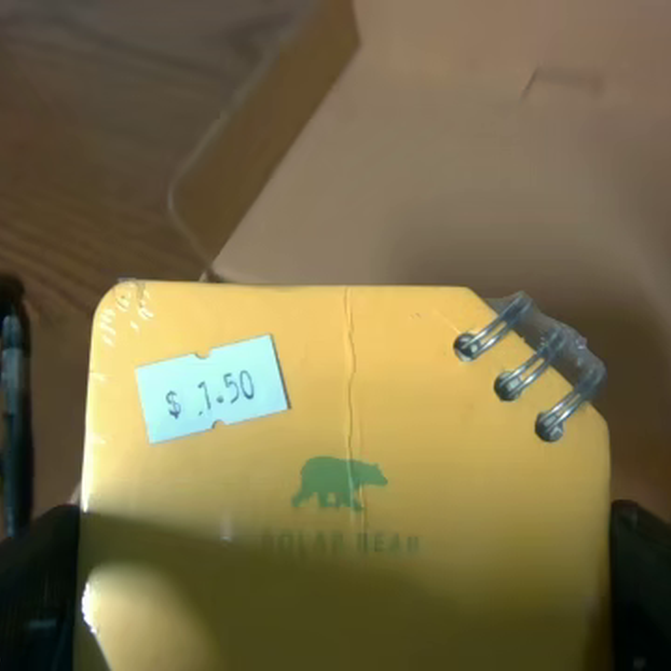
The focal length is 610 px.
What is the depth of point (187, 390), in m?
0.088
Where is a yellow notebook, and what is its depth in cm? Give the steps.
Location: (345, 468)
Edges: (84, 474), (607, 484)
Size in the image = √((607 - 84)² + (484 - 474)²) = 523 px
Actual size ≈ 7.4 cm
Depth = focal length · actual size / size in the image = 610 · 7.4 / 523 = 8.6 cm
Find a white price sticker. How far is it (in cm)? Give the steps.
Location: (224, 388)
Edges: (142, 406), (280, 372)
Size in the image = √((280 - 142)² + (406 - 372)²) = 142 px
Actual size ≈ 2.0 cm
Depth = focal length · actual size / size in the image = 610 · 2.0 / 142 = 8.6 cm
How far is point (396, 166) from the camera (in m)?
0.235
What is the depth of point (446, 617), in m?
0.081
